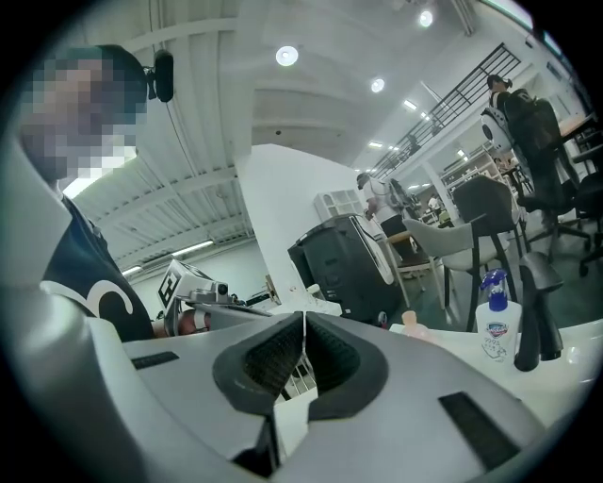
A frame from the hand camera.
1. How far off is the spot at pixel (415,284) from whoever took this picture? Roughly is fine. Spell it out.
one hundred forty centimetres
2. How far off is the spot at pixel (253,191) from whoever took this picture? Roughly is fine. Spell it out.
one hundred fifty-six centimetres
3. How far off is the spot at pixel (351,295) from whoever took this picture? Roughly is fine. Spell it out.
one hundred nine centimetres
4. How far off is the spot at pixel (375,258) from whoever took this picture? Roughly is fine. Spell it out.
one hundred twenty-three centimetres
5. How far off is the spot at pixel (207,162) from whoever took this picture? Roughly is fine. Spell it out.
one hundred sixty-eight centimetres
6. How far off is the spot at pixel (413,146) from whoever took this picture? Roughly is fine. Spell it out.
four hundred three centimetres
7. From the camera, how far is the spot at pixel (352,234)? Roughly is fine. Spell it out.
one hundred twenty-one centimetres
8. What's the straight distance from the spot at pixel (413,146) over to the spot at pixel (253,191)? Roughly is fine. Spell it out.
six hundred sixteen centimetres
